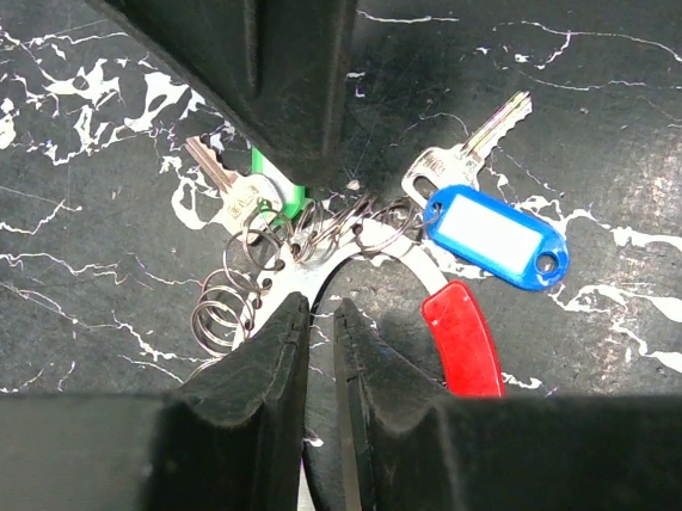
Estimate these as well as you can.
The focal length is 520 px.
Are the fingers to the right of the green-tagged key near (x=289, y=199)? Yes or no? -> Yes.
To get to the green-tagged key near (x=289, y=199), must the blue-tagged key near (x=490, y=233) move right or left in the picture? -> Left.
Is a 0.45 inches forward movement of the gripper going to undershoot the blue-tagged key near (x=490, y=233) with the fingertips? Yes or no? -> Yes.
